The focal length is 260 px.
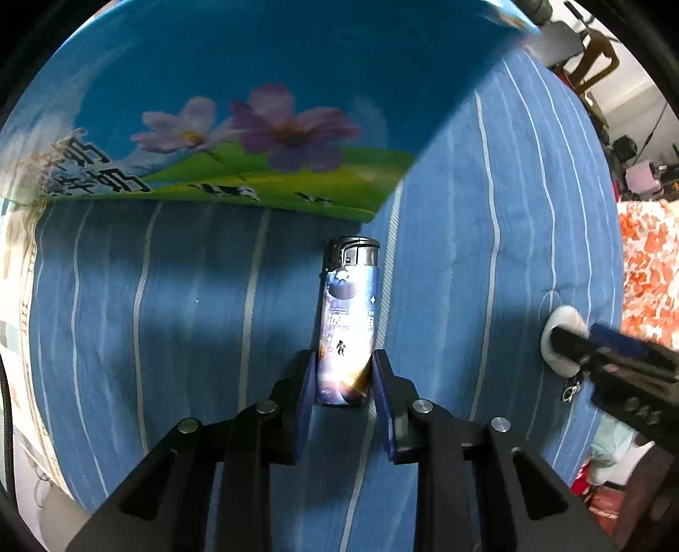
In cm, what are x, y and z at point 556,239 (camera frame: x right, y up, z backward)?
(18.1, 4.2, -16.0)

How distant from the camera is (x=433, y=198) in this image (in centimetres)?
15.3

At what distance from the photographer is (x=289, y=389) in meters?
0.088

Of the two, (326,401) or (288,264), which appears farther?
(288,264)

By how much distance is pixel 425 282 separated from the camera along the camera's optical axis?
0.487 ft

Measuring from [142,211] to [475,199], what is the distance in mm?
224

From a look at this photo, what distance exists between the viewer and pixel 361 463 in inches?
5.43

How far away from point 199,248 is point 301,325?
7.4cm

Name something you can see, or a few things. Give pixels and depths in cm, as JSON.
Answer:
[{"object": "lighter", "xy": [348, 323], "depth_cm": 11.6}, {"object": "blue striped cloth", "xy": [531, 238], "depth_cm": 16.0}]

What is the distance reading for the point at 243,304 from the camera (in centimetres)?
13.5

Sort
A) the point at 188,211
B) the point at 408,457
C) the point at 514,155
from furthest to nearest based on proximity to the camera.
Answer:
the point at 514,155 > the point at 188,211 > the point at 408,457

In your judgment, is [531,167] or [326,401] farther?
[531,167]

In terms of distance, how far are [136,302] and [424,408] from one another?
163mm

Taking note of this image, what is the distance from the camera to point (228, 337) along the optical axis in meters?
0.133

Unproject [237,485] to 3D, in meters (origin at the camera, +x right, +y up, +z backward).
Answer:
(-0.023, -0.045, -0.044)

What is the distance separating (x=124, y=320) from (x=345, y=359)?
140 millimetres

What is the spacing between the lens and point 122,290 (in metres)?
0.123

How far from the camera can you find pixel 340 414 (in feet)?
0.445
